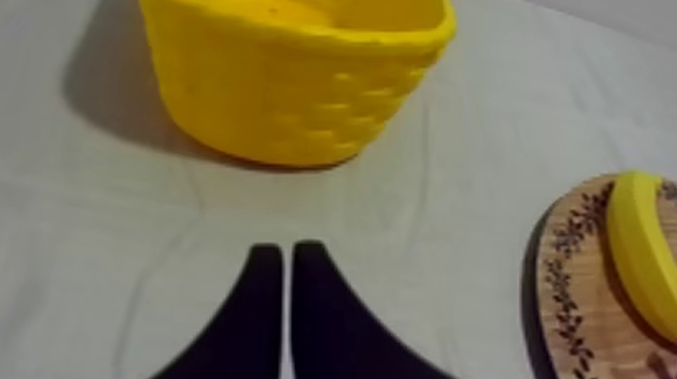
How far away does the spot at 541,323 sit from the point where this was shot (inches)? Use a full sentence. The camera is separated from the spot at 541,323 by 14.2 inches.
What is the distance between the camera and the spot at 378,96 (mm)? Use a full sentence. The depth of the spot at 378,96 is 369 millimetres.
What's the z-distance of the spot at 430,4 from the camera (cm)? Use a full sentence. The distance from the camera to the spot at 430,4 is 40.4 centimetres.
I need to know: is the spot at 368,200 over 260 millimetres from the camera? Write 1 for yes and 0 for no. 1
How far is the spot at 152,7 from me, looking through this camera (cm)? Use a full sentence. The distance from the camera to the spot at 152,7 is 32.7 centimetres.
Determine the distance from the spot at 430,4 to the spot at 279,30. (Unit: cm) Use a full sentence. Between the spot at 430,4 and the spot at 279,30, the distance is 13.7 centimetres.
